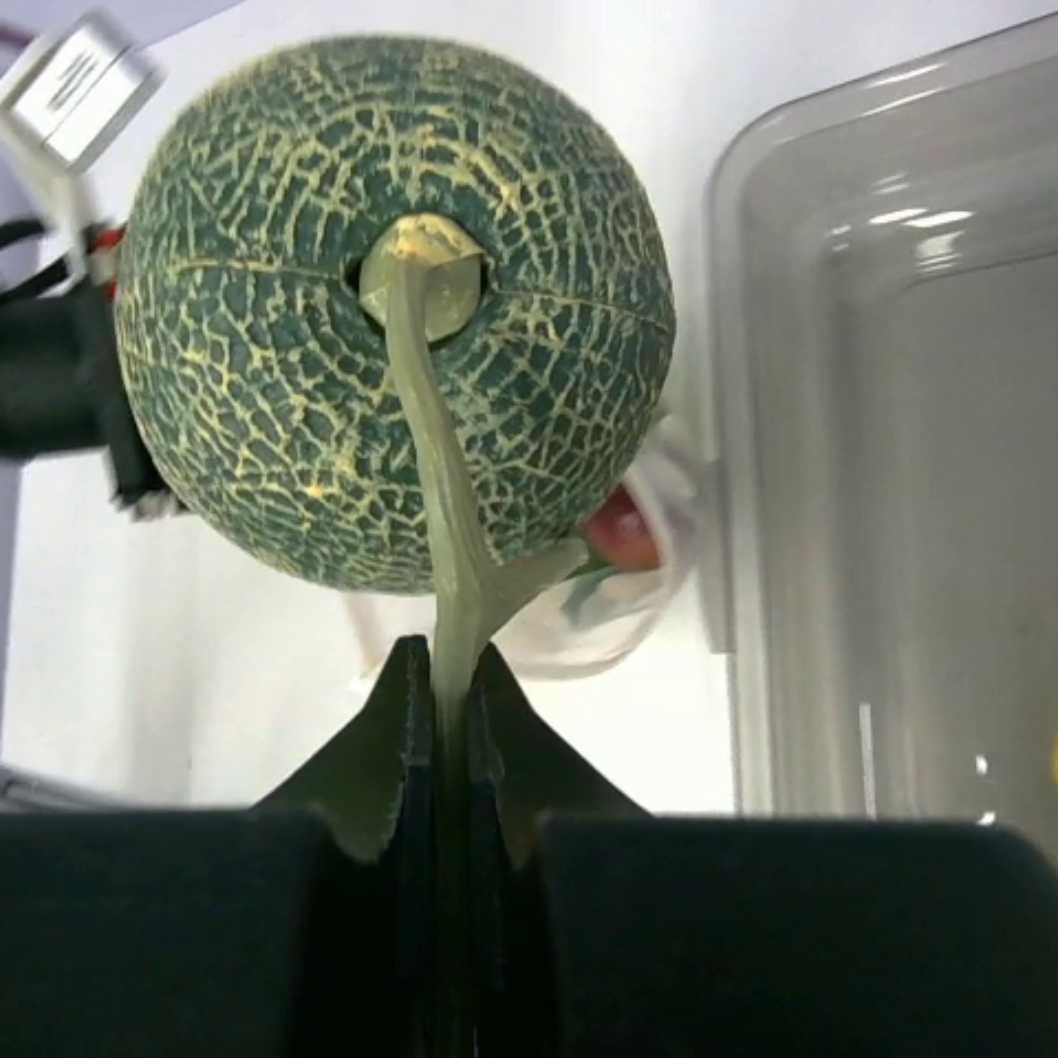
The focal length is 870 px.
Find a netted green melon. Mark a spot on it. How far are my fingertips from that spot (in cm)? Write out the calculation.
Where the fingertips would meet: at (450, 651), depth ≈ 14.9 cm
Netted green melon: at (267, 413), depth ≈ 16.4 cm
Ahead = object depth - fingertip depth = 16.4 - 14.9 = 1.5 cm
Right of the fingertips ≈ -3.5 cm
Down from the fingertips ≈ -4.3 cm
Straight-line distance = sqrt(ahead^2 + right^2 + down^2) = sqrt(1.5^2 + (-3.5)^2 + (-4.3)^2) = 5.7 cm
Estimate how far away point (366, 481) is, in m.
0.166
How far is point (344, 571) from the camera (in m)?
0.184
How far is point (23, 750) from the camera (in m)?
0.841
